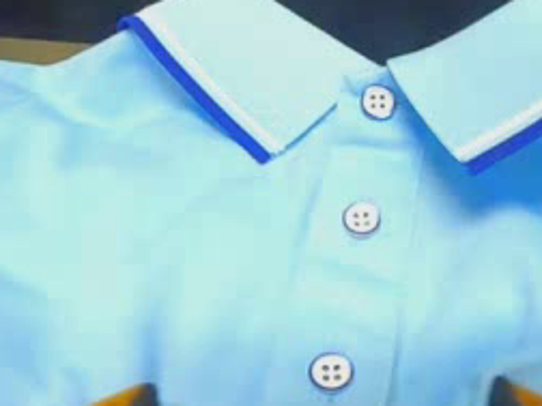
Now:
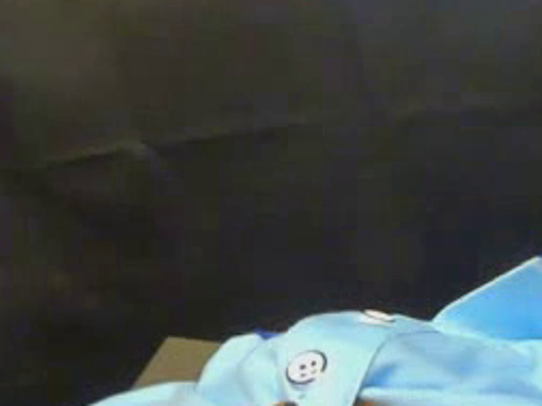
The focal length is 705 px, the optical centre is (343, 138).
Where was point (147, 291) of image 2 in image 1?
hidden
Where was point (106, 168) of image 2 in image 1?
out of view
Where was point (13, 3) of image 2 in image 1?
out of view
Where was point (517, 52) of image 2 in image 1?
out of view
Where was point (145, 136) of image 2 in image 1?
out of view
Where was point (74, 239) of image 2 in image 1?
out of view
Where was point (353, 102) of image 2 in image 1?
out of view
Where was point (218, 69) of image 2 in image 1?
out of view
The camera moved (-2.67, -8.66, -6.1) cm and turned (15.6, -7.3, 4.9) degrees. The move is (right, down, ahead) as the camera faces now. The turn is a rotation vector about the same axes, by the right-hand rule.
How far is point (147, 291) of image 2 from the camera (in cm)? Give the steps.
Match in image 1: hidden, so can't triangulate
Depth by eye ~ 92.8 cm
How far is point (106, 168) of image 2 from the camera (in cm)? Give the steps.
Match in image 1: out of view, so can't triangulate
Depth by eye ~ 87.9 cm
